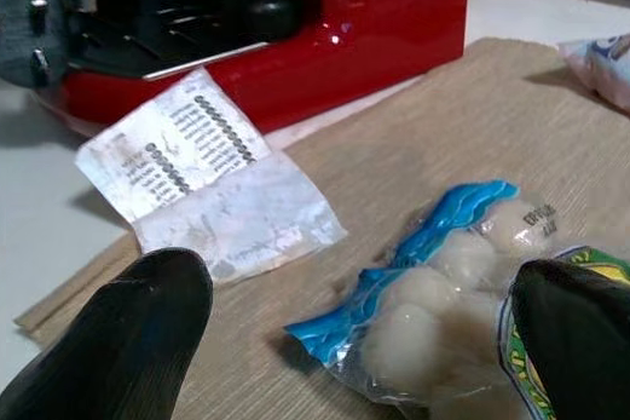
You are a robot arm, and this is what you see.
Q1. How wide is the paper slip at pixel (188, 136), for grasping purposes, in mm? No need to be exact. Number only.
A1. 42

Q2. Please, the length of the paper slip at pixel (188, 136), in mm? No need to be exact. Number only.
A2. 72

